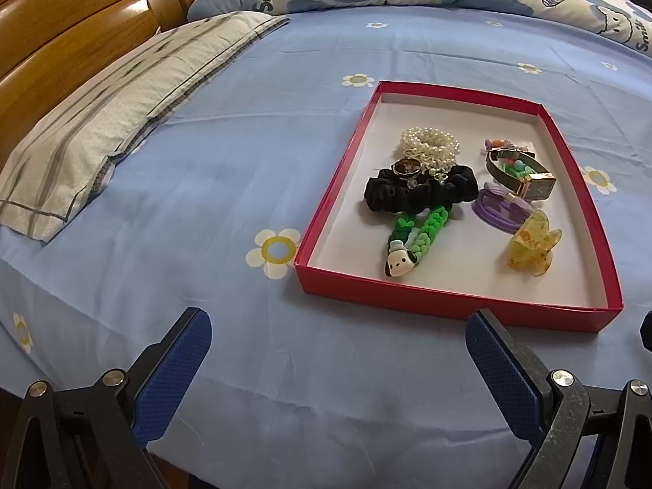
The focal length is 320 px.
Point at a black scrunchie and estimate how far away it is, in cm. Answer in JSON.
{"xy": [385, 194], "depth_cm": 22.4}
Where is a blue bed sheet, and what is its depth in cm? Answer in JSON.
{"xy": [354, 422], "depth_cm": 14.3}
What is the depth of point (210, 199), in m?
0.273
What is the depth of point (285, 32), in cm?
64.2
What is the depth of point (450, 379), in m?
0.152
